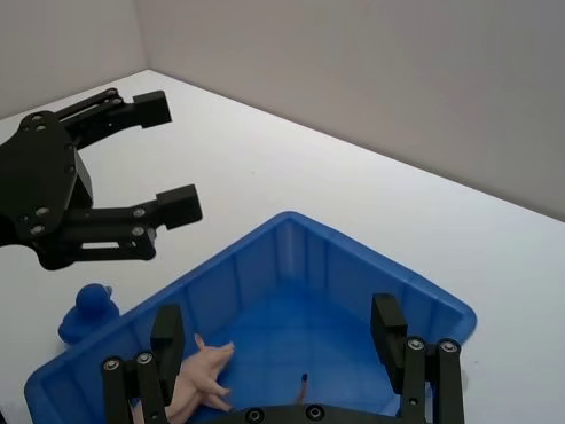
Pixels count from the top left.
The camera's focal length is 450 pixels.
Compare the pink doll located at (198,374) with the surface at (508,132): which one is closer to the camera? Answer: the pink doll located at (198,374)
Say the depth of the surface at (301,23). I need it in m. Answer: approximately 0.594 meters
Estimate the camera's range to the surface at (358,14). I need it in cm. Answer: approximately 53.3 centimeters
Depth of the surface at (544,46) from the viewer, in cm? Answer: approximately 42.1 centimeters
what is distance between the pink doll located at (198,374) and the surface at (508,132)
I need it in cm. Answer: approximately 39.3 centimeters
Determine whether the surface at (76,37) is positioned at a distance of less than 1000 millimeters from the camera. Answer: yes
